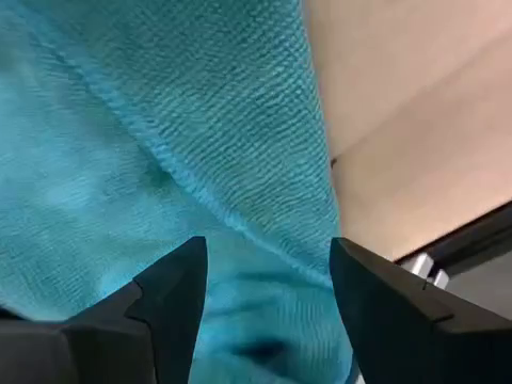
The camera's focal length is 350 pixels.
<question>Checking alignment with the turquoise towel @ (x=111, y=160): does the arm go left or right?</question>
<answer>left</answer>
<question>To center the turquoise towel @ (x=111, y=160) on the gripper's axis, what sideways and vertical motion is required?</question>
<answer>5.4 cm to the left; 2.7 cm up</answer>
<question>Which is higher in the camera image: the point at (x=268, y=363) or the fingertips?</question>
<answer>the fingertips</answer>
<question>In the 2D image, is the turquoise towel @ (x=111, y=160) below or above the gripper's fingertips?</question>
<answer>above</answer>
